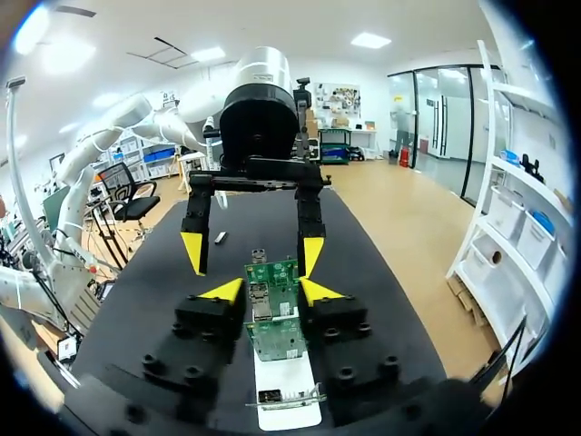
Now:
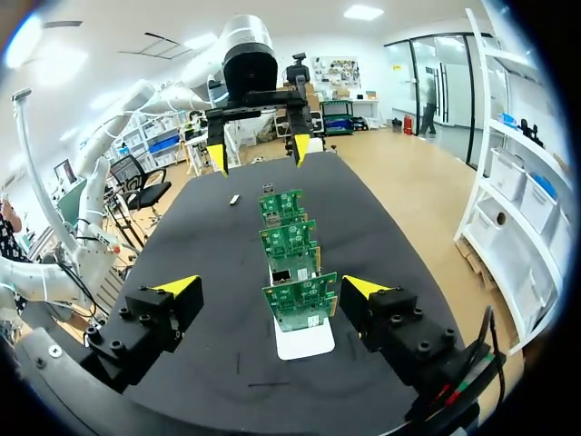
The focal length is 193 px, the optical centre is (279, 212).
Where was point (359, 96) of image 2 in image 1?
[358, 126]
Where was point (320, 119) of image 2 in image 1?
[317, 147]
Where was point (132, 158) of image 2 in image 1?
[123, 166]
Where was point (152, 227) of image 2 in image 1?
[137, 242]
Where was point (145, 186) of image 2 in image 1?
[134, 197]
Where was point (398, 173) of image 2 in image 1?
[392, 208]
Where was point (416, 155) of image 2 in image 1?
[411, 189]
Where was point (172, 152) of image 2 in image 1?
[166, 164]
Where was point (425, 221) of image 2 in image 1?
[417, 258]
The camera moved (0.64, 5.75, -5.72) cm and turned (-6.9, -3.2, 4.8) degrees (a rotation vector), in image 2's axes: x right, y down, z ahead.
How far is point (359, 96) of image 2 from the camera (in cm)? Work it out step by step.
Same point in image 1: (358, 126)
Lens distortion: too large to triangulate
Depth by eye: about 350.1 cm
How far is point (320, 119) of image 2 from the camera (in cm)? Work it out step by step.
Same point in image 1: (317, 147)
Lens distortion: too large to triangulate
Depth by eye: about 335.7 cm
